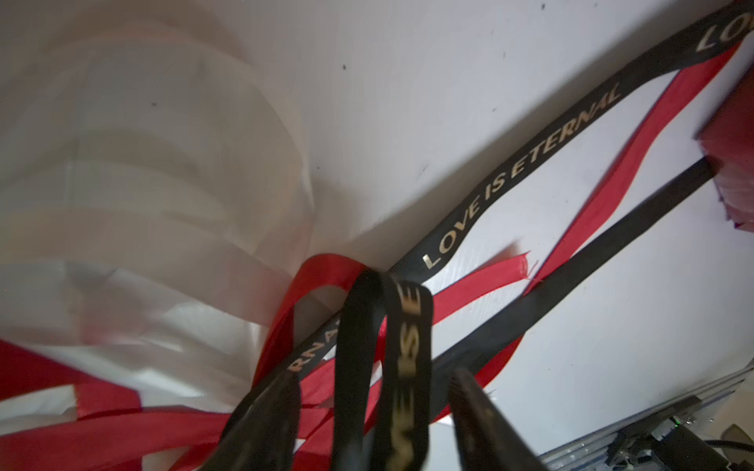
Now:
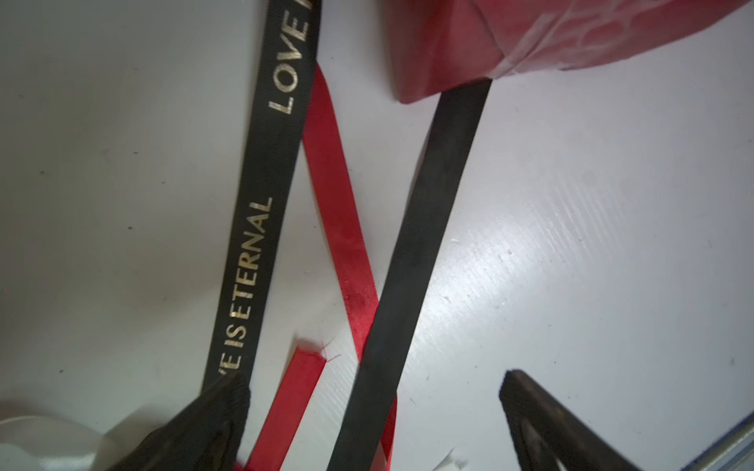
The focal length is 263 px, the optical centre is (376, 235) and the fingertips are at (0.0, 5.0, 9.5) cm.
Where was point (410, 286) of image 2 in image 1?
[585, 265]
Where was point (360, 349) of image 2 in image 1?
[529, 286]
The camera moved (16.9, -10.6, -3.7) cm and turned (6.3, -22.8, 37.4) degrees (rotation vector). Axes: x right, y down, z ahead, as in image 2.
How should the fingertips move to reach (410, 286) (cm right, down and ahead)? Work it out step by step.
Match in image 1: (585, 265)
Lens distortion: small
With the camera's turn undone = (585, 265) rotated by (-6.3, 22.8, -37.4) degrees = (804, 61)
Disparity in x = 804 − 410 = 394 px
Pixels from centre = 804 − 376 = 428 px
Depth = (focal length × move right − pixels from centre × move ahead) ÷ disparity = (263 × 16.9 − 428 × (-3.7)) ÷ 394 = (4444.7 − (-1583.6)) ÷ 394 = 6028.3 ÷ 394 = 15.3 cm
Right of the camera ≈ 2.0 cm
Down from the camera ≈ 2.8 cm
Offset = (right, down, depth) − fingertips = (2.0, 2.8, 15.3) − (0.0, 5.0, 9.5) = (2.0, -2.2, 5.8) cm
Between the fingers? no
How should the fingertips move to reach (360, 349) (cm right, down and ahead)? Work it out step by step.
Match in image 1: (529, 286)
Lens distortion: small
With the camera's turn undone = (529, 286) rotated by (-6.3, 22.8, -37.4) degrees = (730, 148)
Disparity in x = 730 − 360 = 370 px
Pixels from centre = 730 − 376 = 354 px
Depth = (focal length × move right − pixels from centre × move ahead) ÷ disparity = (263 × 16.9 − 354 × (-3.7)) ÷ 370 = (4444.7 − (-1309.8)) ÷ 370 = 5754.5 ÷ 370 = 15.6 cm
Right of the camera ≈ -1.0 cm
Down from the camera ≈ 6.3 cm
Offset = (right, down, depth) − fingertips = (-1.0, 6.3, 15.6) − (0.0, 5.0, 9.5) = (-1.0, 1.3, 6.1) cm
Between the fingers? no
